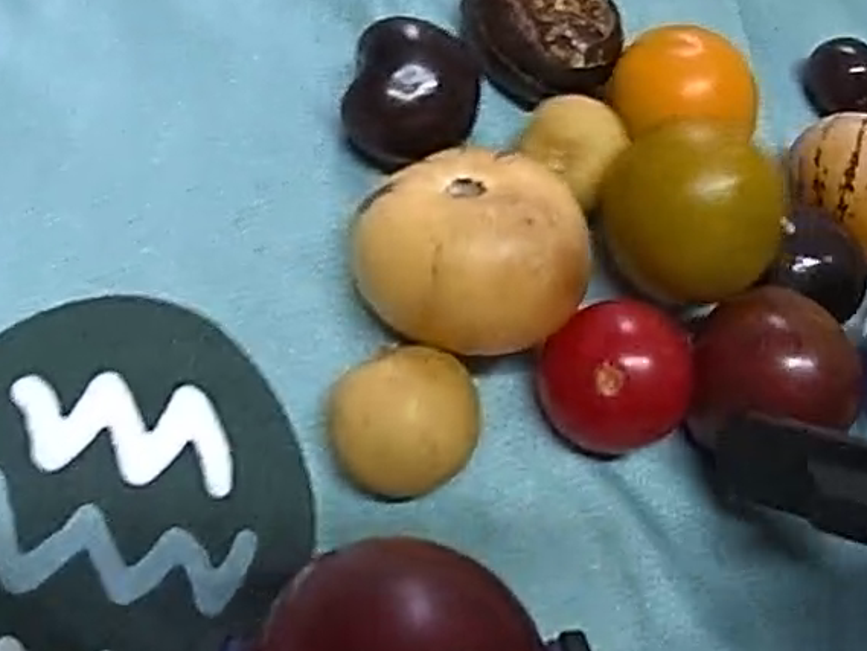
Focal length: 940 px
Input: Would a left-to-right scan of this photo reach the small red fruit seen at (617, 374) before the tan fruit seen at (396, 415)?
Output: no
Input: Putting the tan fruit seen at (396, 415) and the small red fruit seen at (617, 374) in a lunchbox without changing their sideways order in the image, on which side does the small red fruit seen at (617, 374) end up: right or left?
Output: right
